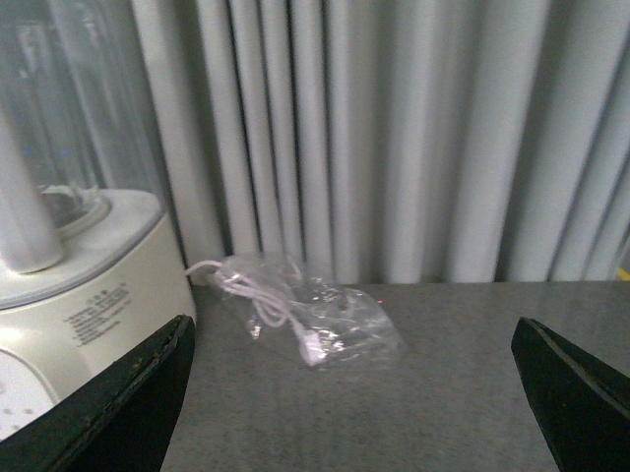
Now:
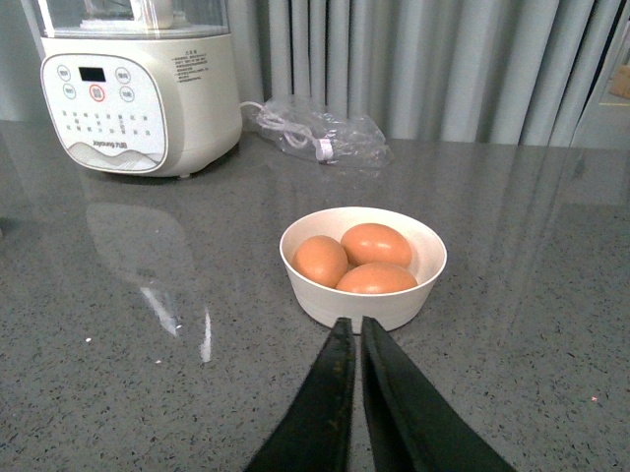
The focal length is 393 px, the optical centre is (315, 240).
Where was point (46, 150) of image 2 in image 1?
out of view
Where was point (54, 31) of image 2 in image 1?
out of view
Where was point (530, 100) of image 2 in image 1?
[559, 232]
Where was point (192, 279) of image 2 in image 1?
out of view
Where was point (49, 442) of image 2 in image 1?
out of view
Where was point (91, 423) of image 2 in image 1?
out of view
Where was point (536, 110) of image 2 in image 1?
[569, 243]
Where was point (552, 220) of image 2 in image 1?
out of view
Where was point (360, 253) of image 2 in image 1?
out of view
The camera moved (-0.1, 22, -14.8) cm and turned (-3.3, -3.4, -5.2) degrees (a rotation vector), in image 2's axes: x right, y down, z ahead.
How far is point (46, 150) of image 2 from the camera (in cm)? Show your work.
Match in image 1: out of view, so can't triangulate
Estimated depth ≈ 62.4 cm
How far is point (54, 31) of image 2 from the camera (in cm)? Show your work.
Match in image 1: out of view, so can't triangulate
Estimated depth ≈ 42.6 cm
